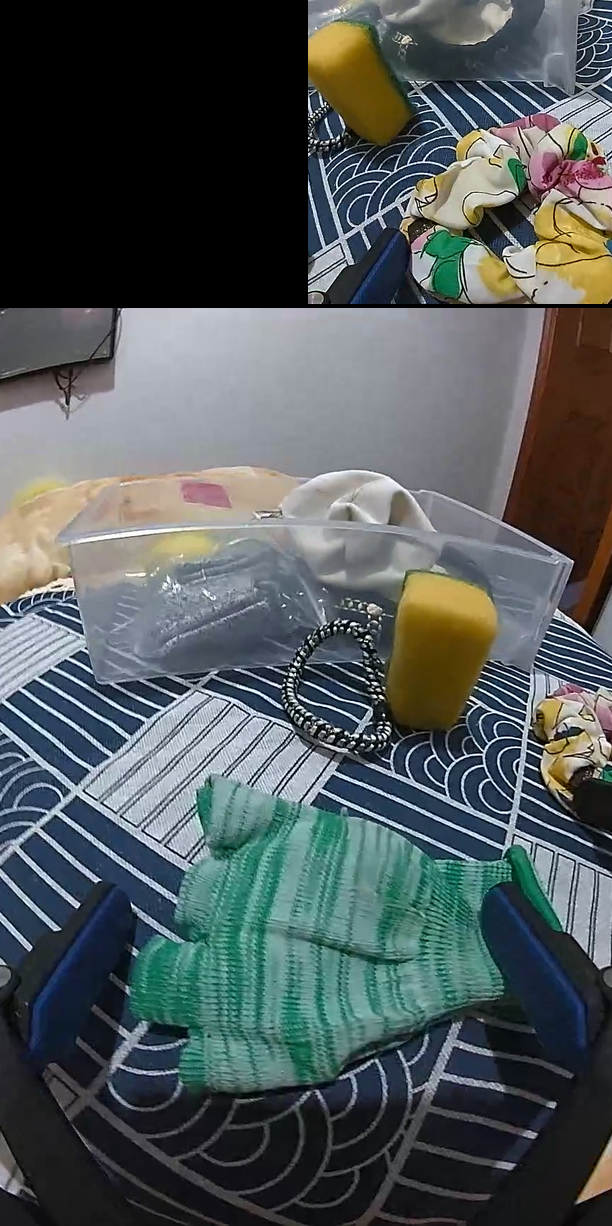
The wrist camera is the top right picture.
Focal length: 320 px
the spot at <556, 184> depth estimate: 11 centimeters.
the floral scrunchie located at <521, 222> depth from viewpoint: 12 centimeters.
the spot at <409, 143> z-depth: 17 centimeters.
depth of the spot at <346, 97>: 14 centimeters.
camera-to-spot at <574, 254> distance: 9 centimeters.
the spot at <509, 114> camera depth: 16 centimeters.
